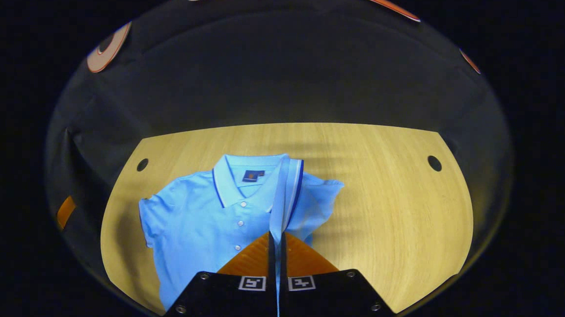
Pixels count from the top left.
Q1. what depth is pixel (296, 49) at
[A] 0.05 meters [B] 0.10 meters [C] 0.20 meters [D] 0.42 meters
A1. C

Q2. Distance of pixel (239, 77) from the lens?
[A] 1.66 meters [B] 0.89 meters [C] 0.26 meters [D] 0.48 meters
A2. C

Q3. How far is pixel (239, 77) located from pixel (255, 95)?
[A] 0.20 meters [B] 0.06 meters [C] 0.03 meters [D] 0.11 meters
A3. B

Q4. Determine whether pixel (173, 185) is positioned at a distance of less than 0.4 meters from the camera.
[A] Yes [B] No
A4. A

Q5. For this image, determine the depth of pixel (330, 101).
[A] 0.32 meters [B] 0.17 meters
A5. A

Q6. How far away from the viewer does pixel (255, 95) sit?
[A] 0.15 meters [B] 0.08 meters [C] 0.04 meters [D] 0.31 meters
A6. D

